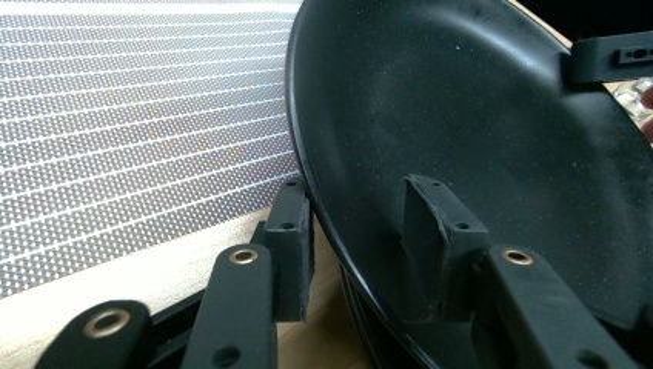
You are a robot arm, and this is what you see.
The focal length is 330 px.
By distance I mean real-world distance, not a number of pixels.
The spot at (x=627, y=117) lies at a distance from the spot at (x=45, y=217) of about 289 millimetres.
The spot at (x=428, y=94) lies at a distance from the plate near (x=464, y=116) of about 24 millimetres.
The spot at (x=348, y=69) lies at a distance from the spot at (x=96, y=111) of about 116 millimetres.
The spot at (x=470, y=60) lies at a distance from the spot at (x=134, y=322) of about 202 millimetres.
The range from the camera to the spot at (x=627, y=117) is 192 millimetres.
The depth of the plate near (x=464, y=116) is 181 millimetres.
